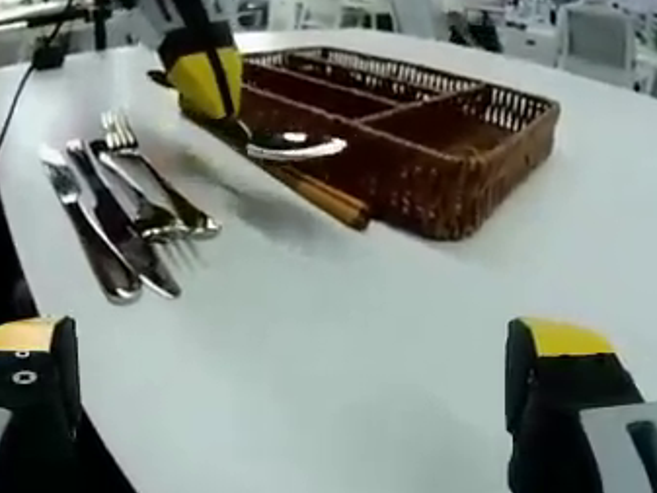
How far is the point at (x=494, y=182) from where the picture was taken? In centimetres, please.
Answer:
25.6 cm
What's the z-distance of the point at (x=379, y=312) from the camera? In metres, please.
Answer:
0.198 m
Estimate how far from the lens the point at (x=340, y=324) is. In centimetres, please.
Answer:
19.0 cm
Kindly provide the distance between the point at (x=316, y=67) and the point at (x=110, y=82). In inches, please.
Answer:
12.3 in
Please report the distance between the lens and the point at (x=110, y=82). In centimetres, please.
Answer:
51.4 cm
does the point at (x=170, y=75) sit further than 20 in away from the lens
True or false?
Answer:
false
